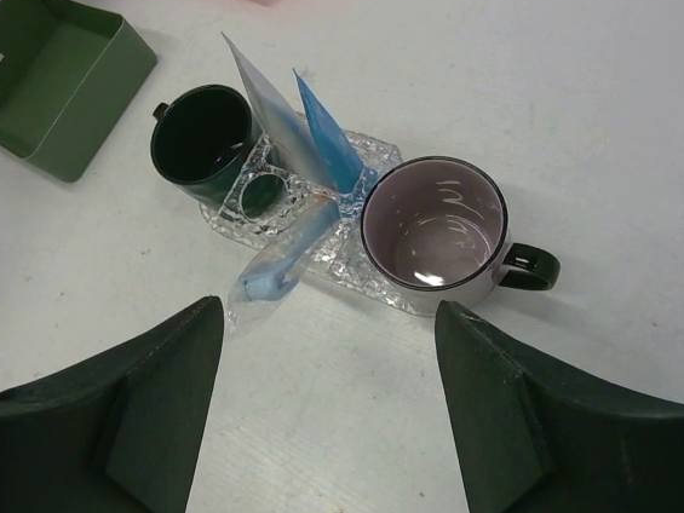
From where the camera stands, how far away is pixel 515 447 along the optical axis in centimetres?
8.6

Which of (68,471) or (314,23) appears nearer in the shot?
(68,471)

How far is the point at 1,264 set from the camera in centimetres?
50.9

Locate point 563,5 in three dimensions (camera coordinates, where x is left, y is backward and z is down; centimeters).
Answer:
(-19.4, -41.2, -22.0)

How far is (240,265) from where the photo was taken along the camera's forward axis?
42.3 centimetres

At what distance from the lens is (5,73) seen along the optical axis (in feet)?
1.892

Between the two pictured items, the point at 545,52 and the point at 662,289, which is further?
the point at 545,52

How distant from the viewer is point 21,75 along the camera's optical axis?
59.3 centimetres

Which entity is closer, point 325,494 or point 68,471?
point 68,471

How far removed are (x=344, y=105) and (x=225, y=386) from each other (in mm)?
272

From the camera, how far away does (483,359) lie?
10.3cm

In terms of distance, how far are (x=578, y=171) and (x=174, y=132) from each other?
0.325m

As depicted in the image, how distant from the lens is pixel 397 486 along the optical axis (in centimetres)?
33.3

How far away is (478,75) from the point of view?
1.360ft

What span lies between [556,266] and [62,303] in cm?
44.8

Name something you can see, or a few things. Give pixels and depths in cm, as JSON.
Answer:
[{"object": "dark green mug", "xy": [200, 144], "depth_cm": 42.5}, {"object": "wrapped toothbrush", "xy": [279, 265], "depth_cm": 24.2}, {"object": "blue tube", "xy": [329, 144], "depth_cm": 29.2}, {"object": "white-lined mug", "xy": [434, 223], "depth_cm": 36.9}, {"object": "white-grey tube", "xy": [269, 108], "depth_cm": 27.7}]

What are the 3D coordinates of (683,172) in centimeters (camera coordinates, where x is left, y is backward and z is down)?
(-24.7, -34.3, -6.1)

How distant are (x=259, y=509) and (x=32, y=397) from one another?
330 millimetres
